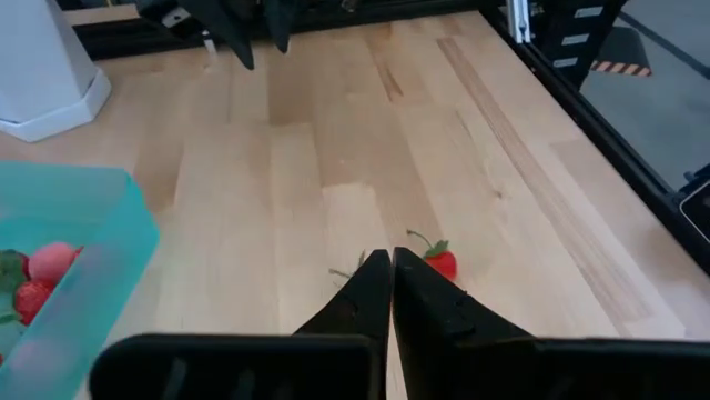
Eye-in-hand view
**Question:** how much deeper in the frame is point x=111, y=86 than point x=41, y=156
[centimetres] Number only.
**Answer:** 7.6

**Question:** depth of point x=28, y=309
[centimetres] Number only.
**Answer:** 25.8

**Question:** Length of the straight line joining point x=41, y=156 and point x=639, y=61 in centimetres? Number only.
**Answer:** 268.3

**Question:** Out of point x=639, y=61 and point x=128, y=182, which is closer in?
**Answer:** point x=128, y=182

**Question:** How far away from the viewer does point x=252, y=273 sit in centimetres? Number only.
**Answer:** 29.5

